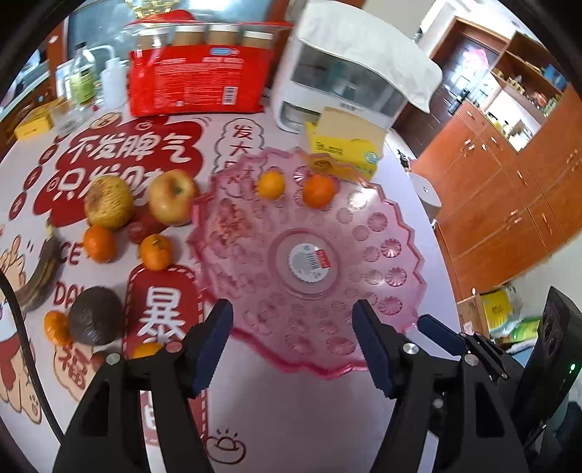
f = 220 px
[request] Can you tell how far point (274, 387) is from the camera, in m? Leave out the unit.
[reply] 0.20
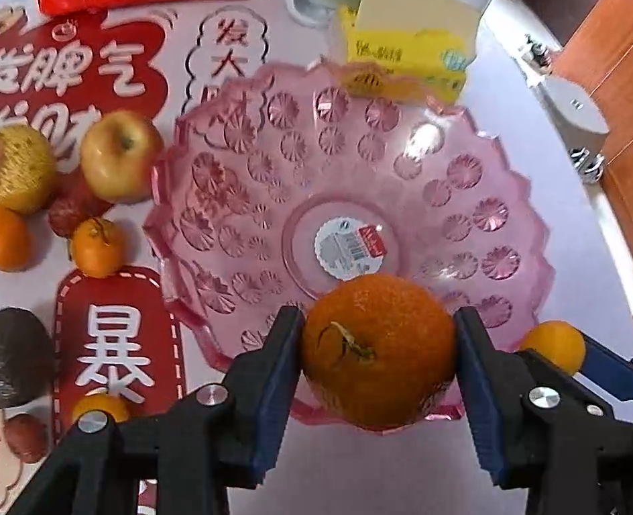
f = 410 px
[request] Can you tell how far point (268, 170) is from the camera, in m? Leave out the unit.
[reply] 0.31
